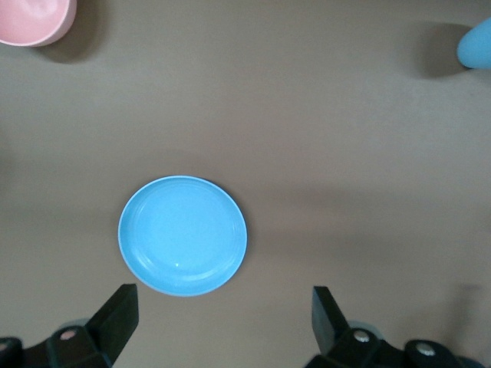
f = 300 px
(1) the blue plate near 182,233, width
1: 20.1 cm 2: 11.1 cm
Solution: 1
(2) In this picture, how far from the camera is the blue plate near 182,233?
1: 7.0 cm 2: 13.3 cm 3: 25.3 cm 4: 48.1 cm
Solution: 4
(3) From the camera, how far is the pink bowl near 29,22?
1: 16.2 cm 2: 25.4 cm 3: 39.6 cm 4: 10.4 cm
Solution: 3
